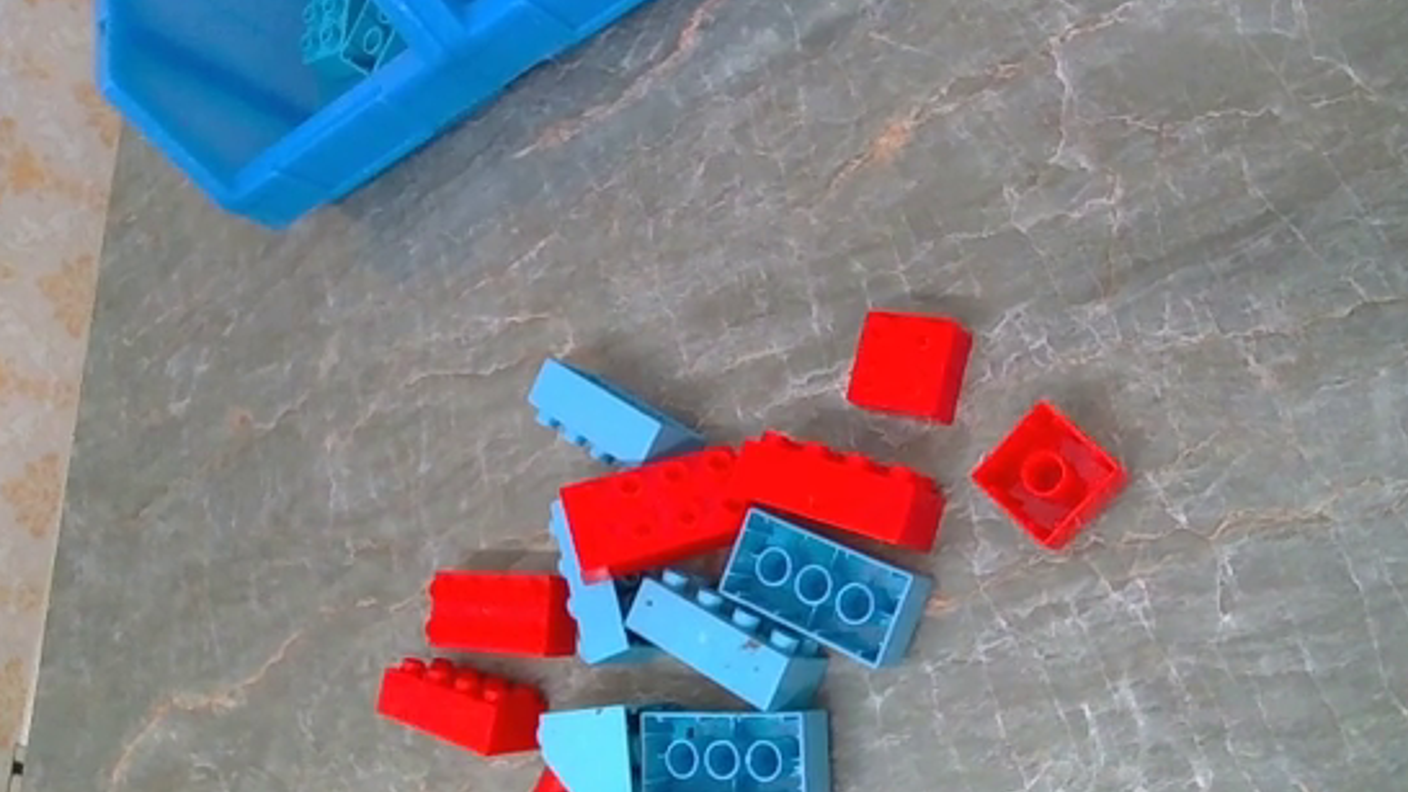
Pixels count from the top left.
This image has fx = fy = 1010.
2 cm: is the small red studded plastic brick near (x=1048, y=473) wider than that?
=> Yes
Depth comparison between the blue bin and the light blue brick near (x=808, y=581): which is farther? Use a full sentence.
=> Checking the blue bin against the light blue brick near (x=808, y=581), the farther from the camera turns out to be the blue bin.
